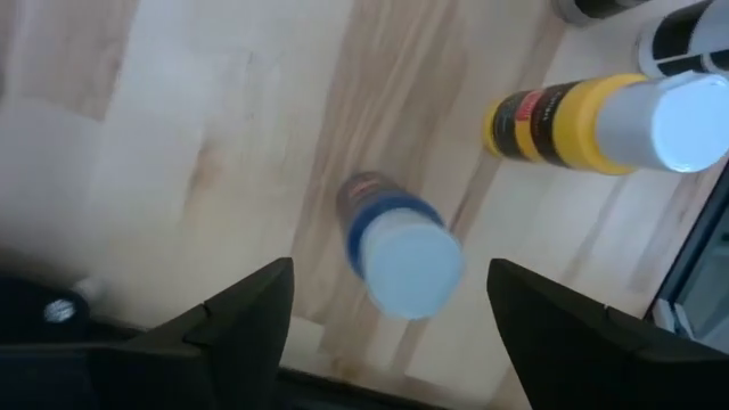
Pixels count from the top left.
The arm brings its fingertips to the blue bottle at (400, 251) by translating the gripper 0.1 in left, 0.5 in up and 0.5 in back.
